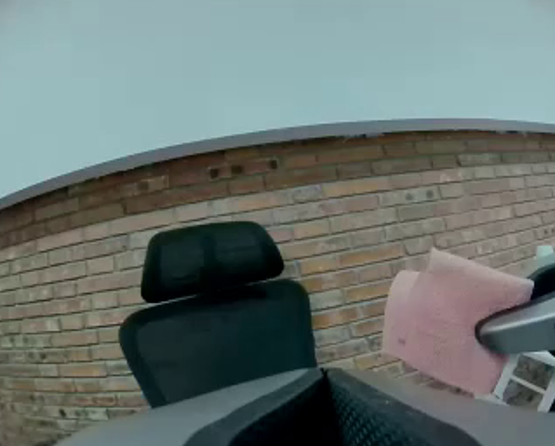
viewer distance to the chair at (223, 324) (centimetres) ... 72.7
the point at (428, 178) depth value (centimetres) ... 87.2
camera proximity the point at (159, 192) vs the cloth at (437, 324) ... cloth at (437, 324)
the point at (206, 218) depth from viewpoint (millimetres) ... 871
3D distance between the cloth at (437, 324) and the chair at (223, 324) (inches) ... 26.3
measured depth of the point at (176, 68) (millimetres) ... 789
